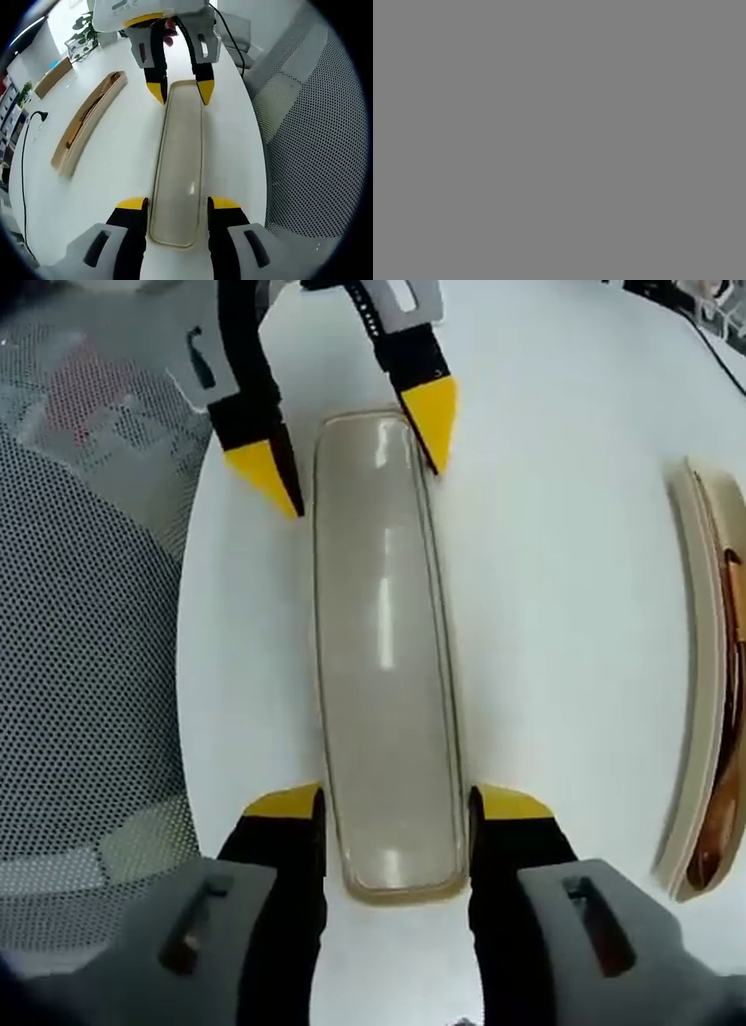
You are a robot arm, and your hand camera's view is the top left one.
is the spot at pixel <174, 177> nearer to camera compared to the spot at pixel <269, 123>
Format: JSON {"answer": true}
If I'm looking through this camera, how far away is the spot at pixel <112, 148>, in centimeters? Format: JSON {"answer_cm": 15.3}
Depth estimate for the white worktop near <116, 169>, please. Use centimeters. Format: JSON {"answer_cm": 13.9}
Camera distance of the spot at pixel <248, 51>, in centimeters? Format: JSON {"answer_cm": 100.9}
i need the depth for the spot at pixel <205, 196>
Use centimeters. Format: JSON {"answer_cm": 12.2}
